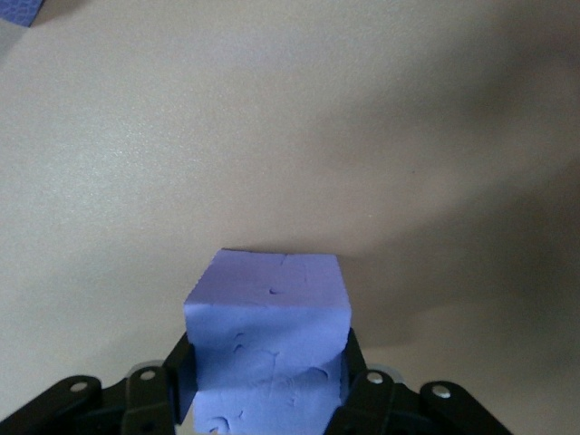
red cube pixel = Red cube not found.
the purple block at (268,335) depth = 5.2 in.
